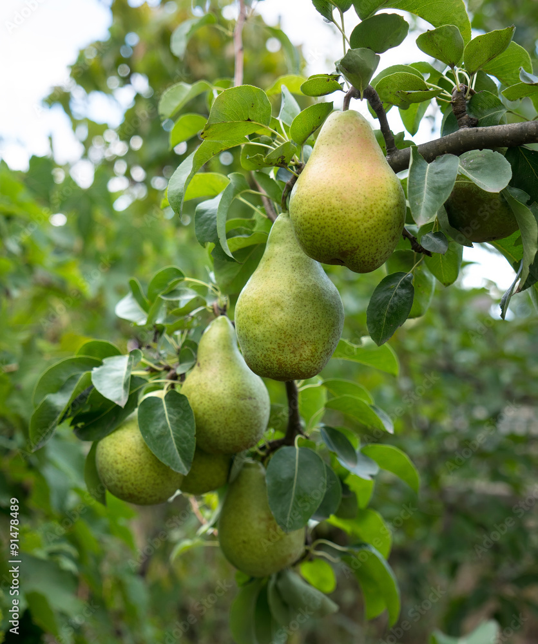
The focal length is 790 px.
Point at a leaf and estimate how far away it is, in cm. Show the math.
Position in the image: (169, 429)
Endpoints: (156, 396), (183, 473)
Apparent span = sqrt((183 - 156)^2 + (473 - 396)^2) = 82 px
Physical span: about 5.3 cm
Distance from the camera = focal length * physical span / apparent span = 790 * 5.3 / 82 = 51.1 cm
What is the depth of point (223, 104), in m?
0.454
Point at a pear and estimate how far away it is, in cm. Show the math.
Position in the image: (288, 310)
Endpoints: (284, 212), (289, 378)
Apparent span = sqrt((289 - 284)^2 + (378 - 212)^2) = 166 px
Physical span: about 10.0 cm
Distance from the camera = focal length * physical span / apparent span = 790 * 10.0 / 166 = 47.6 cm
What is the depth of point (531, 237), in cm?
41.7
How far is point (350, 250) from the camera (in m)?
0.437
